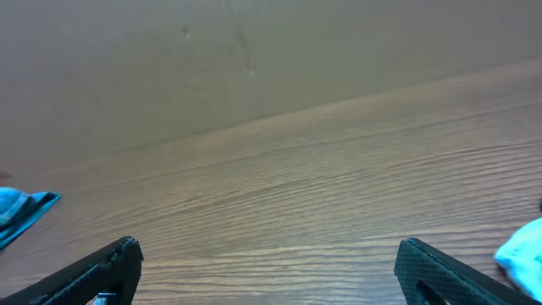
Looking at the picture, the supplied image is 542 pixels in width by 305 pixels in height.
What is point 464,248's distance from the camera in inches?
10.05

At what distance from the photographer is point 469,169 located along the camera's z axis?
1.097ft

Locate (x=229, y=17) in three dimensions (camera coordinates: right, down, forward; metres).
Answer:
(-0.075, -0.261, 0.532)

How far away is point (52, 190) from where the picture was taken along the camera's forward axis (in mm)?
656

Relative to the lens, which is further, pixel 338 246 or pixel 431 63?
pixel 431 63

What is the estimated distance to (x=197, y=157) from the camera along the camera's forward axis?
0.578m

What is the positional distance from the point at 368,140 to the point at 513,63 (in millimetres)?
349

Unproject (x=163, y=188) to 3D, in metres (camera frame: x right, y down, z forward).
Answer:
(-0.196, 0.069, 0.510)

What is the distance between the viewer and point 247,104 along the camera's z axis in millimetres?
630

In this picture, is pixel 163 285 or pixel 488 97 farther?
pixel 488 97

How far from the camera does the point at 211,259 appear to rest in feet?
1.091

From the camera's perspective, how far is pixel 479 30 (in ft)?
1.666

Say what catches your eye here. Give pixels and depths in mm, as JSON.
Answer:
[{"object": "blue scrap", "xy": [20, 212], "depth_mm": 521}]

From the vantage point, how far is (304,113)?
0.602 metres

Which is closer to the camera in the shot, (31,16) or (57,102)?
(31,16)

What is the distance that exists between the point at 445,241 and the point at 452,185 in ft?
0.277

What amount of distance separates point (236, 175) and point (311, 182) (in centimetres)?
13.8

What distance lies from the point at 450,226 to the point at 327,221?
12.7 centimetres
